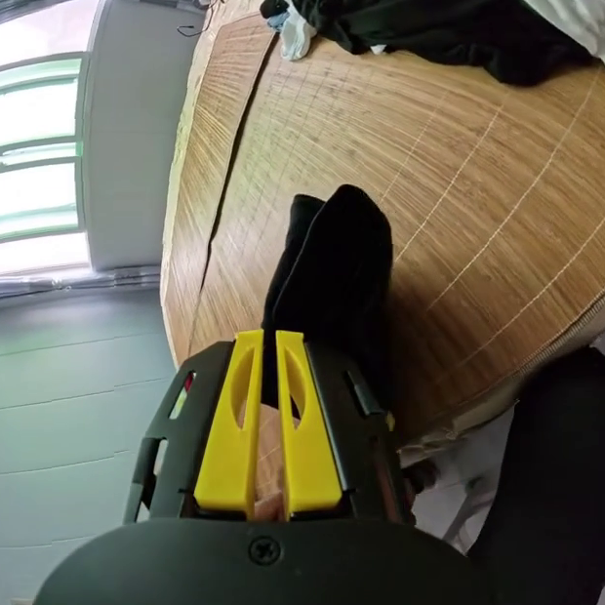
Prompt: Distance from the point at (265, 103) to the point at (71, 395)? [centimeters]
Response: 246.9

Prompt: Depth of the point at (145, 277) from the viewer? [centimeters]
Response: 253.8

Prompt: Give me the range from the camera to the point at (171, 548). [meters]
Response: 0.034

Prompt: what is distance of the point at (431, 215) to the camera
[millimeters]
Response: 286

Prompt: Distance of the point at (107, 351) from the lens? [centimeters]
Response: 208.1

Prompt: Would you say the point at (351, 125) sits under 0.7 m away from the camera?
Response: Yes

